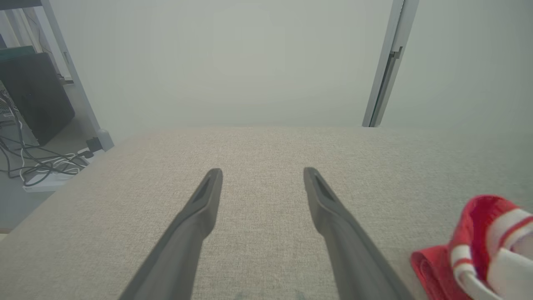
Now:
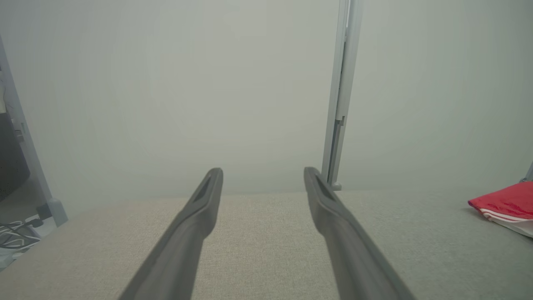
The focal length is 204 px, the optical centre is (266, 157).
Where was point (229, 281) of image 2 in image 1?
[286, 191]
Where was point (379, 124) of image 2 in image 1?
[441, 60]
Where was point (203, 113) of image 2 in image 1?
[243, 40]
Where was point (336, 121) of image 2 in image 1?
[391, 53]
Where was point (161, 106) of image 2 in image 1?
[199, 31]
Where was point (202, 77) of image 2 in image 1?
out of view
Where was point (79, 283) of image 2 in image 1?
[143, 185]
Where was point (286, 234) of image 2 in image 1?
[339, 158]
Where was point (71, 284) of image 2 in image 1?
[136, 185]
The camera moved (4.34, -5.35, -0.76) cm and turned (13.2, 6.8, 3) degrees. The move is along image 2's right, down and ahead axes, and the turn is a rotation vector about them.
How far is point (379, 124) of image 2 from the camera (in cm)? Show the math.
In image 1: (441, 60)
Lens distortion: too large to triangulate
Depth by eye ≈ 72.5 cm
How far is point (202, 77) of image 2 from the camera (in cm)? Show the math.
In image 1: out of view, so can't triangulate
Depth by eye ≈ 60.4 cm
